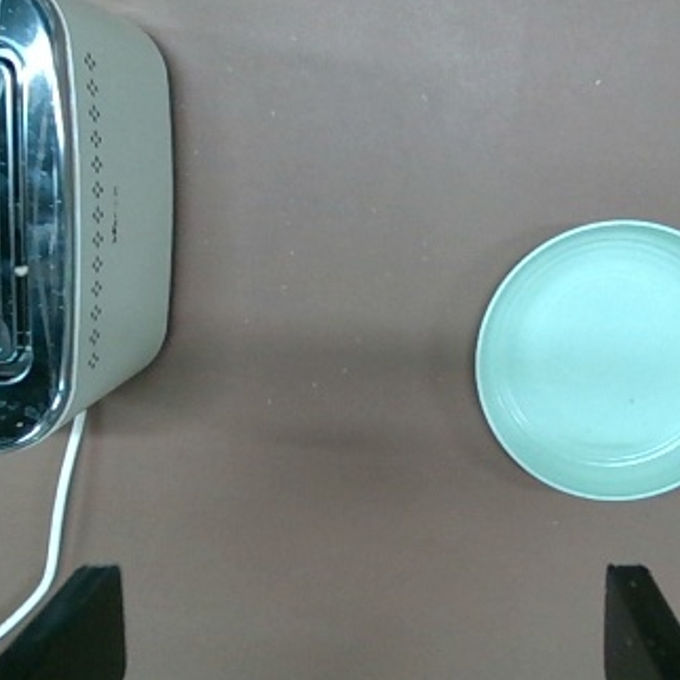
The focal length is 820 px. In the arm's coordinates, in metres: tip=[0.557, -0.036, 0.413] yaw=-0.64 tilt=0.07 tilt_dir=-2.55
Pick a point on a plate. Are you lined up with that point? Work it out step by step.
Plate: at (619, 343)
Going straight down, the gripper lands at: (417, 271)
Gap right in the image ≈ 0.142 m
Gap up in the image ≈ -0.054 m
Image right, in the arm's axes = (cos(yaw), sin(yaw)) = (cos(-0.64), sin(-0.64)) = (0.802, -0.597)
Image up, in the arm's axes = (-sin(yaw), cos(yaw)) = (0.597, 0.802)
Move = gap right × image right + gap up × image up = 0.142 × (0.802, -0.597) + (-0.054) × (0.597, 0.802) = (0.082, -0.128) m
New position = tip + move = (0.557, -0.036) + (0.082, -0.128) = (0.639, -0.164) m
Length of the move = √(0.082² + (-0.128)²) = 0.152 m
Lined up (within 0.02 m)? 0.152 ≥ 0.02, so no
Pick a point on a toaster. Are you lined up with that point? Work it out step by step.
Toaster: at (20, 100)
Going straight down, the gripper lands at: (417, 271)
Gap right in the image ≈ -0.184 m
Gap up in the image ≈ 0.113 m
Image right, in the arm's axes = (cos(yaw), sin(yaw)) = (cos(-0.64), sin(-0.64)) = (0.802, -0.597)
Image up, in the arm's axes = (-sin(yaw), cos(yaw)) = (0.597, 0.802)
Move = gap right × image right + gap up × image up = -0.184 × (0.802, -0.597) + 0.113 × (0.597, 0.802) = (-0.080, 0.200) m
New position = tip + move = (0.557, -0.036) + (-0.080, 0.200) = (0.477, 0.164) m
Length of the move = √((-0.080)² + 0.200²) = 0.215 m
Lined up (within 0.02 m)? 0.215 ≥ 0.02, so no
